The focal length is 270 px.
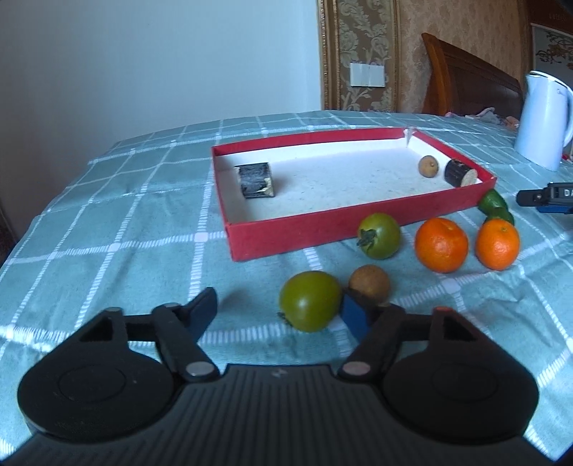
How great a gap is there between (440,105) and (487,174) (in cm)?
102.6

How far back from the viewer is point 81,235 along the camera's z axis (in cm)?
24.2

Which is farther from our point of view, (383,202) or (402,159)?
(402,159)

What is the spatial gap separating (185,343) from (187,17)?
891 mm

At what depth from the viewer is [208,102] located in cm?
77.5

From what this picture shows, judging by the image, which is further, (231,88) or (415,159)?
(231,88)

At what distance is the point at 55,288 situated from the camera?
0.175 meters

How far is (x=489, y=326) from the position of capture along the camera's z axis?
0.126 meters

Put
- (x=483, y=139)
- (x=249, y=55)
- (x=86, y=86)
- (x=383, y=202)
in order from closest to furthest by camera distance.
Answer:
(x=383, y=202)
(x=483, y=139)
(x=86, y=86)
(x=249, y=55)

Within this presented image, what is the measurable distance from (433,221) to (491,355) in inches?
5.69

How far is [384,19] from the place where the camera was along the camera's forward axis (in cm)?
75.5

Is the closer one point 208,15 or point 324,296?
point 324,296

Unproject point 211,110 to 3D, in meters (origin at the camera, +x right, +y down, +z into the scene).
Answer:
(-0.218, -0.377, 0.794)

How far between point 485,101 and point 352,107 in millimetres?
1104

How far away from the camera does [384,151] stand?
1.242 ft

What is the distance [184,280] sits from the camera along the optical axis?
190mm

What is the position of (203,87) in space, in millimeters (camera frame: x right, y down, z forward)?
(-239, -442, 743)

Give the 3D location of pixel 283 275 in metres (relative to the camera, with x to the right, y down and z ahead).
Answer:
(0.004, 0.035, 0.189)

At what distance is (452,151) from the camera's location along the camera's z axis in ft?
1.030

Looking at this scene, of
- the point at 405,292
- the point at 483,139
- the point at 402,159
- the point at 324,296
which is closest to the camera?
the point at 324,296

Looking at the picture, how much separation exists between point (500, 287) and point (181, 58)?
897 mm

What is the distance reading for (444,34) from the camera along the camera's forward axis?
0.950 m

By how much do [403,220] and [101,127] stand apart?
0.860m
